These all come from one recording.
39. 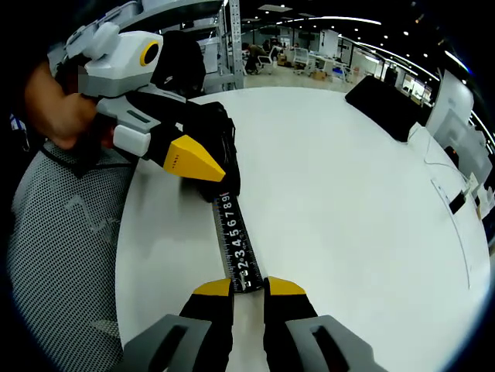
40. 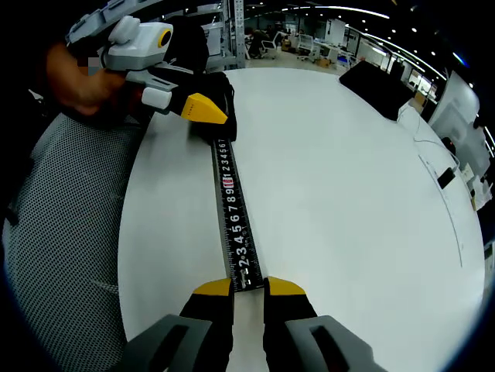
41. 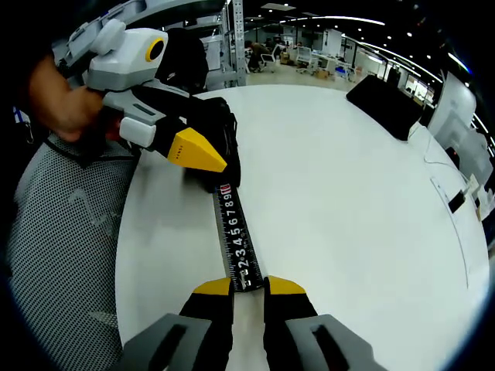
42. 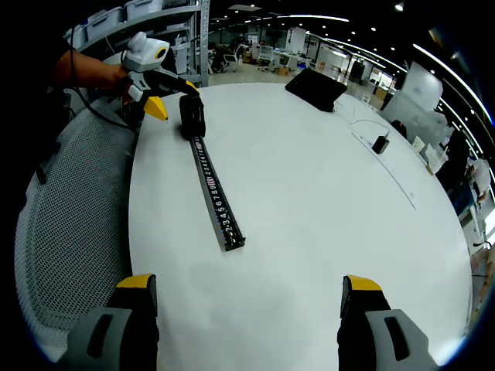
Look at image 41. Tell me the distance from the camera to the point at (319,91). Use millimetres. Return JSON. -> {"result_mm": 370}
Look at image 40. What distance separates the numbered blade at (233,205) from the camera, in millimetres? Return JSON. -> {"result_mm": 145}
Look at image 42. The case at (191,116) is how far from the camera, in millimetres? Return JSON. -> {"result_mm": 282}
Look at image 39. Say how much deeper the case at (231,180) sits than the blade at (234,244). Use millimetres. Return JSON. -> {"result_mm": 35}
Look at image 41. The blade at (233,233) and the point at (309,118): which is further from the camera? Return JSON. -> {"result": "point at (309,118)"}
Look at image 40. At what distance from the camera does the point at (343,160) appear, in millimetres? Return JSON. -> {"result_mm": 175}
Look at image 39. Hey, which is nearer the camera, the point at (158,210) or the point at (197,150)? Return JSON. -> {"result": "point at (197,150)"}
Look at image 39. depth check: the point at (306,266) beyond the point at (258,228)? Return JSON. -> {"result": false}
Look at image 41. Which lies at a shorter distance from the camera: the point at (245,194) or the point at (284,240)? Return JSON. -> {"result": "point at (284,240)"}
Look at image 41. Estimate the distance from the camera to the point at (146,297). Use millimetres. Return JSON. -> {"result_mm": 108}
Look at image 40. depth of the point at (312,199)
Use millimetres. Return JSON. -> {"result_mm": 152}
